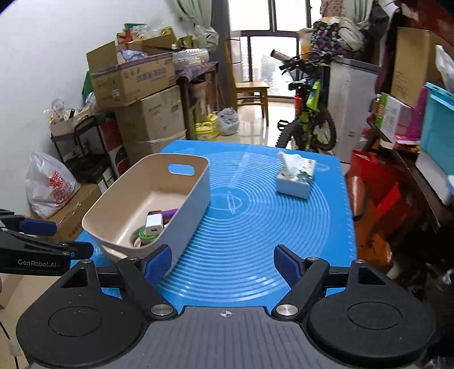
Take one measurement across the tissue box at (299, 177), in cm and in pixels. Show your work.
Real size ≈ 9.1 cm
Edges: (278, 173), (312, 180)
Apparent size = sqrt((312 - 278)^2 + (180 - 173)^2) = 35 px
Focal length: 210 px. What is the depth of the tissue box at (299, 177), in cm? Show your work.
Distance = focal length * real size / apparent size = 210 * 9.1 / 35 = 54.6 cm
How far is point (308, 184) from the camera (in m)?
0.507
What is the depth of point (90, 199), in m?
1.040
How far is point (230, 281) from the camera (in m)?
0.378
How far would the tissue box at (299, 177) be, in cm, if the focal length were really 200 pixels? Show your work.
Distance = focal length * real size / apparent size = 200 * 9.1 / 35 = 52.0 cm
